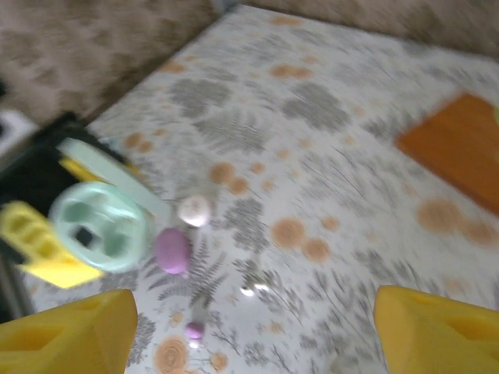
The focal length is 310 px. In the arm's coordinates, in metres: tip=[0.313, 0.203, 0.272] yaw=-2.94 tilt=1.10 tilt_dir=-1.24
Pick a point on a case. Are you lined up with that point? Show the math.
Case: at (101, 226)
Spot straight below the gripper: below the image
Error right in the image: about -0.092 m
Error up in the image: about 0.055 m
Image right, in the arm's axes = (cos(yaw), sin(yaw)) = (cos(-2.94), sin(-2.94)) = (-0.980, -0.200)
Image up, in the arm's axes = (-sin(yaw), cos(yaw)) = (0.200, -0.980)
Move = error right * image right + error up * image up = -0.092 * (-0.980, -0.200) + 0.055 * (0.200, -0.980) = (0.101, -0.035) m
New position = tip + move = (0.313, 0.203) + (0.101, -0.035) = (0.414, 0.168) m
Length of the move = sqrt(0.101^2 + (-0.035)^2) = 0.107 m
Lined up (within 0.02 m)? 0.107 >= 0.02, so no
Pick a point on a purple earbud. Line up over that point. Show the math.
Purple earbud: at (171, 250)
Spot straight below the gripper: below the image
Error right in the image: about -0.163 m
Error up in the image: about 0.141 m
Image right, in the arm's axes = (cos(yaw), sin(yaw)) = (cos(-2.94), sin(-2.94)) = (-0.980, -0.200)
Image up, in the arm's axes = (-sin(yaw), cos(yaw)) = (0.200, -0.980)
Move = error right * image right + error up * image up = -0.163 * (-0.980, -0.200) + 0.141 * (0.200, -0.980) = (0.188, -0.106) m
New position = tip + move = (0.313, 0.203) + (0.188, -0.106) = (0.501, 0.097) m
Length of the move = sqrt(0.188^2 + (-0.106)^2) = 0.216 m
Lined up before moving (within 0.02 m)? 0.216 >= 0.02, so no
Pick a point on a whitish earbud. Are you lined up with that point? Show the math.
Whitish earbud: at (193, 209)
Spot straight below the gripper: below the image
Error right in the image: about -0.140 m
Error up in the image: about 0.199 m
Image right, in the arm's axes = (cos(yaw), sin(yaw)) = (cos(-2.94), sin(-2.94)) = (-0.980, -0.200)
Image up, in the arm's axes = (-sin(yaw), cos(yaw)) = (0.200, -0.980)
Move = error right * image right + error up * image up = -0.140 * (-0.980, -0.200) + 0.199 * (0.200, -0.980) = (0.177, -0.167) m
New position = tip + move = (0.313, 0.203) + (0.177, -0.167) = (0.490, 0.036) m
Length of the move = sqrt(0.177^2 + (-0.167)^2) = 0.243 m
Lined up (within 0.02 m)? 0.243 >= 0.02, so no
